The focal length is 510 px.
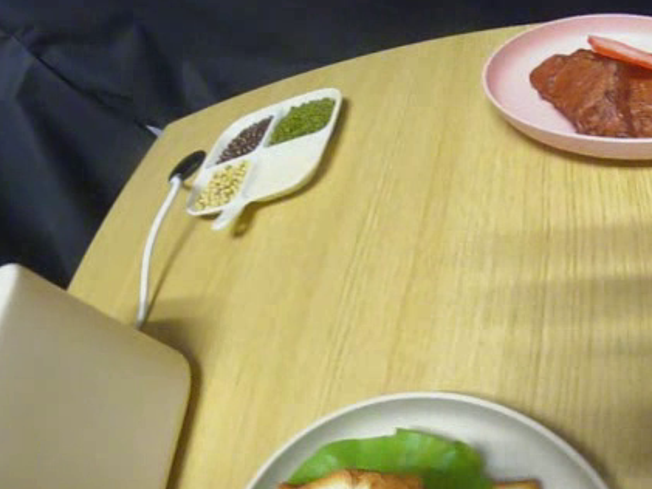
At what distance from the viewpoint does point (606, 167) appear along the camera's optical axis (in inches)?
11.66

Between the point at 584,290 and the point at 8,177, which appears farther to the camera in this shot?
the point at 8,177

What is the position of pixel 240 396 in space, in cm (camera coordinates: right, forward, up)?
(-5.8, 31.8, -11.2)

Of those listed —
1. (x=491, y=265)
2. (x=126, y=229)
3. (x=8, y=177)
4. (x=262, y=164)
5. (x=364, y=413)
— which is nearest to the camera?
(x=364, y=413)

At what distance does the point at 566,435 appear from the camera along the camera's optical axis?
20.0 centimetres

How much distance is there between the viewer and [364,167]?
41.8 centimetres

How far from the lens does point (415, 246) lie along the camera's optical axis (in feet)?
1.079

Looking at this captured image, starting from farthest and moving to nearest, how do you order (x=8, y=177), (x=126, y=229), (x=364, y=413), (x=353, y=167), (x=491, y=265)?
(x=8, y=177) > (x=126, y=229) > (x=353, y=167) > (x=491, y=265) > (x=364, y=413)

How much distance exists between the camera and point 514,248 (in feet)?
0.947

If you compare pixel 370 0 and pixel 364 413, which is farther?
pixel 370 0

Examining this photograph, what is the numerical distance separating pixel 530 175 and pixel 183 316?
294mm

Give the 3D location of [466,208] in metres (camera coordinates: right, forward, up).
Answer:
(0.092, 0.330, 0.030)

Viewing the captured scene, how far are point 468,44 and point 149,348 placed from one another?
45.9cm

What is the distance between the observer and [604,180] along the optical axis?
290 mm

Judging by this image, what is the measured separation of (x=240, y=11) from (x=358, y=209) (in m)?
0.543

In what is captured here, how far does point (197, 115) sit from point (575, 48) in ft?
1.760

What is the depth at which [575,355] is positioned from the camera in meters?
0.225

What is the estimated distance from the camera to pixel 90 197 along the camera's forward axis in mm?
964

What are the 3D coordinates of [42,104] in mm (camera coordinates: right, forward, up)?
(-548, 848, 346)

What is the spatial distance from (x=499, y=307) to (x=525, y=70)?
26.2cm

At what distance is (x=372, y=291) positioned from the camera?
12.62 inches

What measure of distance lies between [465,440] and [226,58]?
2.704 feet

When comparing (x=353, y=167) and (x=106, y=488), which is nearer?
(x=106, y=488)
